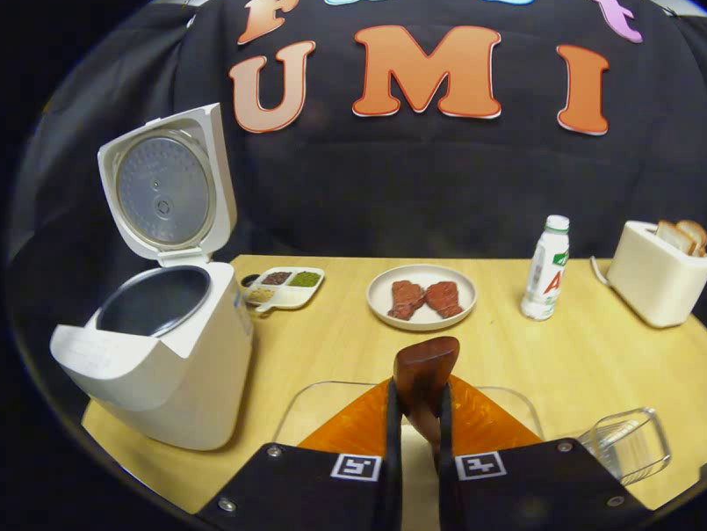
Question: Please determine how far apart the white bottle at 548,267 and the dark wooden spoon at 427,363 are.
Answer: About 368mm

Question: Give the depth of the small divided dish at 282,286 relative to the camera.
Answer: About 637mm

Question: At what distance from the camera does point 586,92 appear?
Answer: About 396mm

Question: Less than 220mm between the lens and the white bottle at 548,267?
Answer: No

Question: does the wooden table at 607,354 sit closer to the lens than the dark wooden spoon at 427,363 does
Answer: No

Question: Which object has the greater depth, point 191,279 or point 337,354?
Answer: Point 337,354

